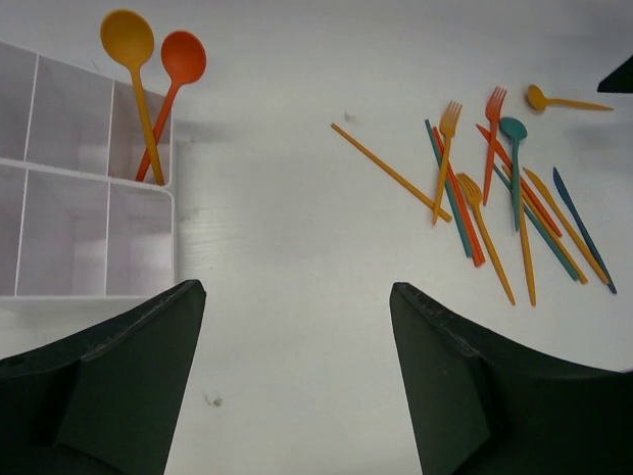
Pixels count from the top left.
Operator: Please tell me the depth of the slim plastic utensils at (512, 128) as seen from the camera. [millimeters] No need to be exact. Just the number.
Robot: 552
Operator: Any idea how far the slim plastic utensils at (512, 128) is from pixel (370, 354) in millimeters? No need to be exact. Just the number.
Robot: 371
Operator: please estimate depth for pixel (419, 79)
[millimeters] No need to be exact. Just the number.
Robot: 543
